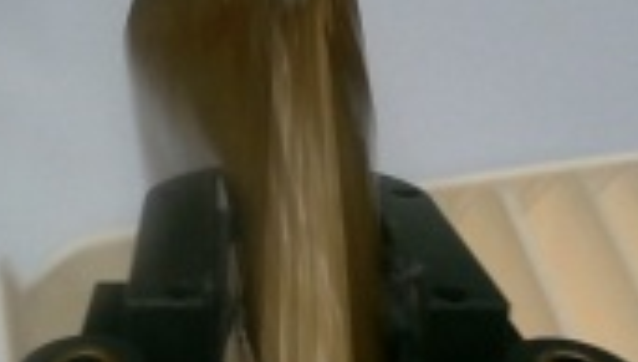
What margin of depth does the spot at pixel (x=580, y=195) have over the spot at pixel (x=240, y=225)?
(A) 0.27 m
(B) 0.16 m
(B)
The spot at pixel (x=236, y=72) is how far from the camera?
(A) 0.20 m
(B) 0.09 m
(B)
Need the farther of the spot at pixel (x=27, y=65) and the spot at pixel (x=333, y=259) from the camera.
(A) the spot at pixel (x=333, y=259)
(B) the spot at pixel (x=27, y=65)
(B)
How far is the spot at pixel (x=35, y=65) from where the picture was taken?
(A) 0.30 m
(B) 0.44 m
(A)
